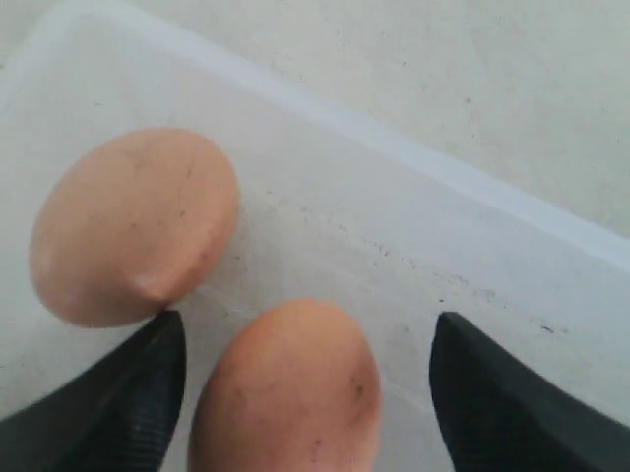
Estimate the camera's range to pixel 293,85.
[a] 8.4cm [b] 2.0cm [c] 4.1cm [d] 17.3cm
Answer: d
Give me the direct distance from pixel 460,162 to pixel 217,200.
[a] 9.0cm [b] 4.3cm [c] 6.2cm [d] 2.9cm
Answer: a
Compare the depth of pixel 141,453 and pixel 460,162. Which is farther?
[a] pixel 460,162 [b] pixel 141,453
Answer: a
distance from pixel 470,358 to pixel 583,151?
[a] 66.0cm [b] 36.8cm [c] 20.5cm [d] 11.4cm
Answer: d
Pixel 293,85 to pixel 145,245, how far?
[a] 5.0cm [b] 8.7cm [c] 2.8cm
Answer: b
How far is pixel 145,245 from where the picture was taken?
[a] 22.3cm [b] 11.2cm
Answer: b
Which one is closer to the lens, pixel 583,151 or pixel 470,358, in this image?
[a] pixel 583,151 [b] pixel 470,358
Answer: b
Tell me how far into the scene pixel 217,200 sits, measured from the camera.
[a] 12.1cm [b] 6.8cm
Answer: a
